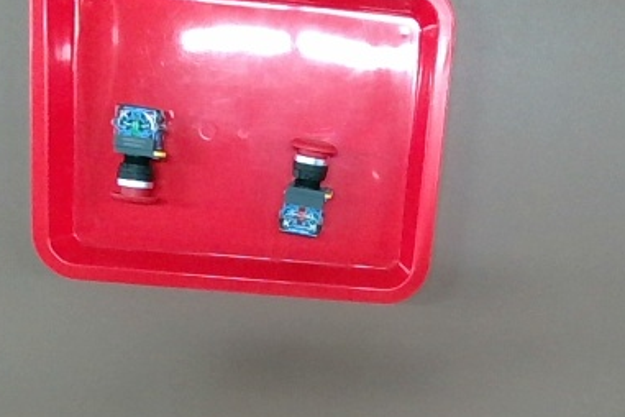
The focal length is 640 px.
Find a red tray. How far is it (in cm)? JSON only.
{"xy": [264, 56], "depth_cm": 53.0}
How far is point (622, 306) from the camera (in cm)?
57.9
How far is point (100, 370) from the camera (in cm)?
58.1
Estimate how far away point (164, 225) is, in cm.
55.6
